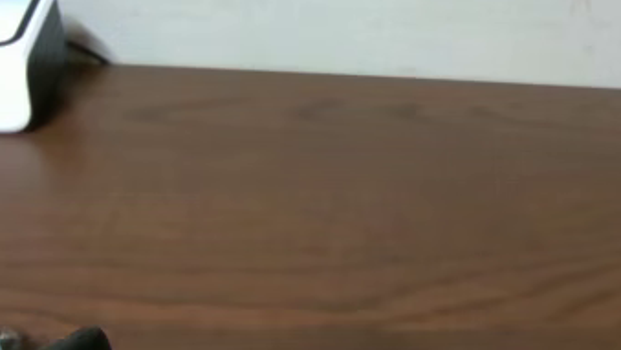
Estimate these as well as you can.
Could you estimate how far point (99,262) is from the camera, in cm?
37.4 cm
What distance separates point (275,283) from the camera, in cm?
35.7 cm
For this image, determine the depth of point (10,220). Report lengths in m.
0.408 m
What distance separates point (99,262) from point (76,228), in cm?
4.1 cm
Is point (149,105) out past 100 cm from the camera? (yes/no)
no
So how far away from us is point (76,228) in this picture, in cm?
40.3 cm
